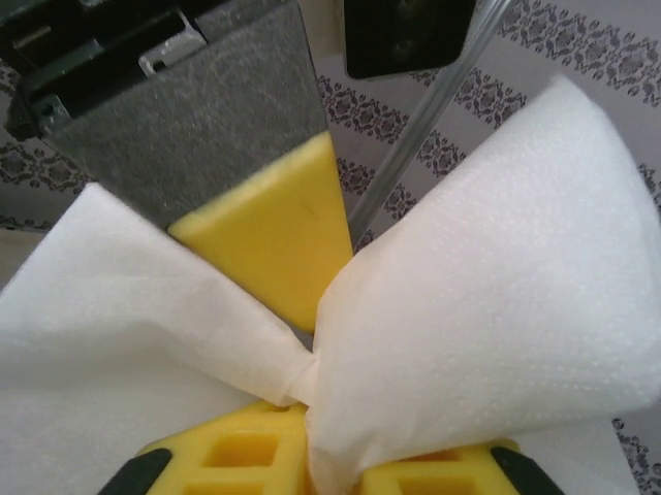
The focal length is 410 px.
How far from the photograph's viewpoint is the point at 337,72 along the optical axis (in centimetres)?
71.9

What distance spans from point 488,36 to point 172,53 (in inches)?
32.86

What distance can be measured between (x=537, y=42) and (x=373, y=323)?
794 millimetres

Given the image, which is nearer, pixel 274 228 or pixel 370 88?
pixel 274 228

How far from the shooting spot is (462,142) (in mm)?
787

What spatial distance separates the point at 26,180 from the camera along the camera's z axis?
631mm

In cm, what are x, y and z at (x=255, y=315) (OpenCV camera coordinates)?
(-1.5, 1.2, 8.0)

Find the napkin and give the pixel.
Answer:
(496,268)

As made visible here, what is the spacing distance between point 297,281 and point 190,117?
37 millimetres

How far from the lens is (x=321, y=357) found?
0.077 m

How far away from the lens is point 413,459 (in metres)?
0.062

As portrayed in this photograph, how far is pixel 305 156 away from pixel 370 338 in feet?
0.114

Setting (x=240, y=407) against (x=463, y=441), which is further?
(x=240, y=407)

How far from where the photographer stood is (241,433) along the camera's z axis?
71mm

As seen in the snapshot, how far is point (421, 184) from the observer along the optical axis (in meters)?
0.857

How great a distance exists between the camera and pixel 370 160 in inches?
34.89

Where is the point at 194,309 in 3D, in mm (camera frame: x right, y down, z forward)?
(-26, 11, 78)

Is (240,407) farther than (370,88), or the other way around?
(370,88)
